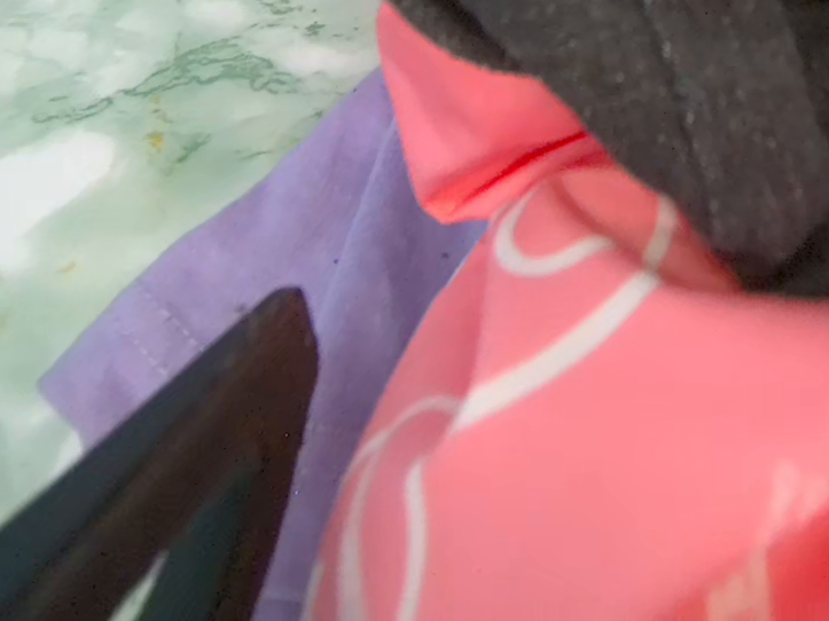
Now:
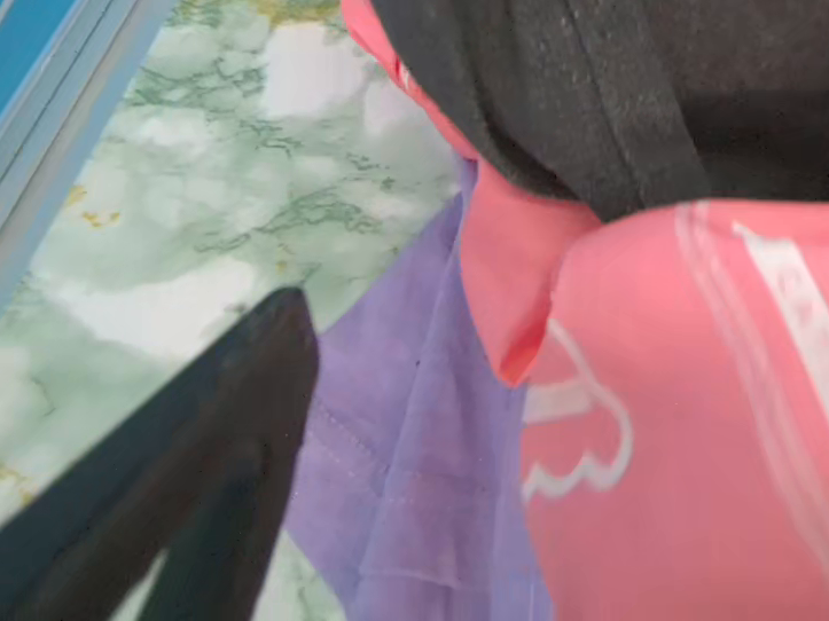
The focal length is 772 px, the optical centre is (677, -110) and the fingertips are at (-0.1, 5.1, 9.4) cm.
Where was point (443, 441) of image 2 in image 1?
[366, 373]
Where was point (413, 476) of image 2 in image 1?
[322, 431]
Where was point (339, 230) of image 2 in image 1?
[241, 91]
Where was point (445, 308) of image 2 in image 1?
[382, 184]
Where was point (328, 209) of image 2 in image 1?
[227, 64]
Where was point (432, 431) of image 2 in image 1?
[353, 356]
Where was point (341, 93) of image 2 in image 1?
out of view
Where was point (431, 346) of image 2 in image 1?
[358, 237]
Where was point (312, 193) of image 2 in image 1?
[206, 44]
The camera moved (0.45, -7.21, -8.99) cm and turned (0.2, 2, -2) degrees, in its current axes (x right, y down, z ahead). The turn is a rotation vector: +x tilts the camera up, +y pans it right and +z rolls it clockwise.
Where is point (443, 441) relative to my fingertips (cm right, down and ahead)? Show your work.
Match in image 1: (366, 373)
Lens distortion: small
Corrected for the turn = (366, 373) rotated by (-0.2, -2, 2) degrees = (316, 372)
Shift in x = 316 - 443 = -127 px
Pixels from centre = 316 - 677 = -361 px
Depth = (focal length · move right - pixels from centre · move ahead) / shift = (772 · 0.45 - (-361) · (-8.99)) / (-127) = (347.4 - 3245.39) / (-127) = -2897.99 / (-127) = 22.8 cm
Right of the camera ≈ -7.0 cm
Down from the camera ≈ 15.3 cm
Offset = (right, down, depth) - fingertips = (-7.0, 15.3, 22.8) - (-0.1, 5.1, 9.4) = (-6.9, 10.2, 13.4) cm
Would closing now pinch that exact spot? no
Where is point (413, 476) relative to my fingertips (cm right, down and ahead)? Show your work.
Match in image 1: (322, 431)
Lens distortion: small
Corrected for the turn = (322, 431) rotated by (-0.2, -2, 2) degrees = (269, 431)
Shift in x = 269 - 413 = -144 px
Pixels from centre = 269 - 677 = -408 px
Depth = (focal length · move right - pixels from centre · move ahead) / shift = (772 · 0.45 - (-408) · (-8.99)) / (-144) = (347.4 - 3667.92) / (-144) = -3320.52 / (-144) = 23.1 cm
Right of the camera ≈ -8.0 cm
Down from the camera ≈ 16.5 cm
Offset = (right, down, depth) - fingertips = (-8.0, 16.5, 23.1) - (-0.1, 5.1, 9.4) = (-7.9, 11.4, 13.7) cm
Would closing now pinch that exact spot? no
